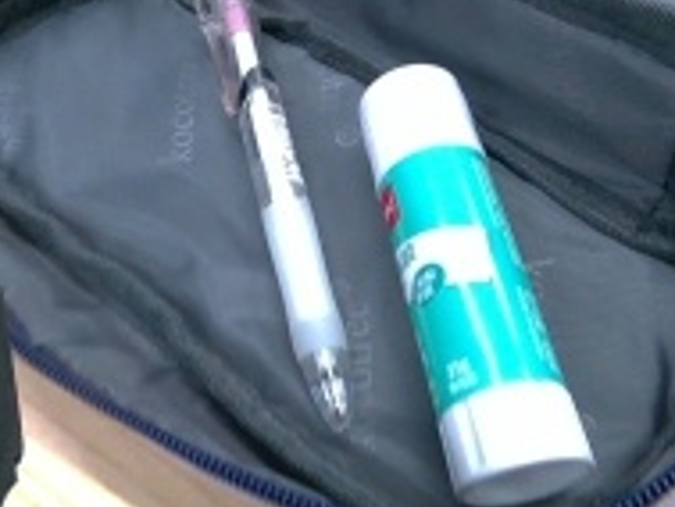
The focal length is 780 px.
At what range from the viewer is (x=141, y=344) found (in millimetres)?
172

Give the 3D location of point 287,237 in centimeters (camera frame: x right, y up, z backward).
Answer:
(-1.1, 0.4, -17.2)

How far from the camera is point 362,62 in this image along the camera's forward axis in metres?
0.21

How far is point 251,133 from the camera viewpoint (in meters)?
0.19

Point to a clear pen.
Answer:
(280,230)

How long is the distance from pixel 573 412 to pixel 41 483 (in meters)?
0.11

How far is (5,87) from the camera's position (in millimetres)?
209

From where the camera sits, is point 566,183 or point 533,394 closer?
point 533,394

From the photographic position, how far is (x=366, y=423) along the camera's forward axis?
15.5cm

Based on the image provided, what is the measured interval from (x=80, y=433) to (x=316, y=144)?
0.301 ft

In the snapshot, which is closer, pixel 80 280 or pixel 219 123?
pixel 80 280

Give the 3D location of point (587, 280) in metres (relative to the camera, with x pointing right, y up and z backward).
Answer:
(0.056, -0.006, -0.174)

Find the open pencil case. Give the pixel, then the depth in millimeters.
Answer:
(116, 241), 182 millimeters

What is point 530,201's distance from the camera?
18.7 cm

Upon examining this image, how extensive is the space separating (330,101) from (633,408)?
0.11m

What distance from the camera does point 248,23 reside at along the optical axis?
20.7 centimetres

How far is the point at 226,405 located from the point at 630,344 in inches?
3.39

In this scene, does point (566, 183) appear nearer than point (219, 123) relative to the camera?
Yes

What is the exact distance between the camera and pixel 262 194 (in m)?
0.18
